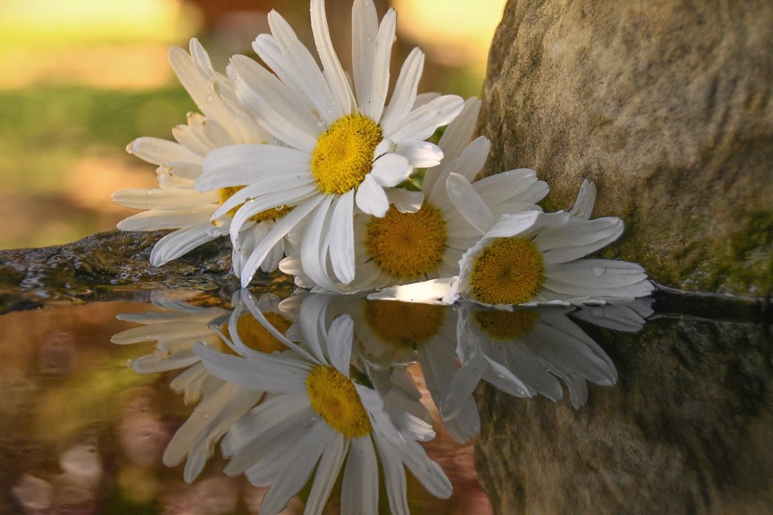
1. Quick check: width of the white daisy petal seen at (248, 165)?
about 0.4 in
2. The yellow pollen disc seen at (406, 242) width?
about 0.8 in
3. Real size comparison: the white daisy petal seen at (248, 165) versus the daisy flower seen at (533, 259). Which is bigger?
the daisy flower
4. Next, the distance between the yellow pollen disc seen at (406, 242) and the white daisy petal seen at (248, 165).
about 1.6 in
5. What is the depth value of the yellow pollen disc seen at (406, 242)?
about 9.4 in
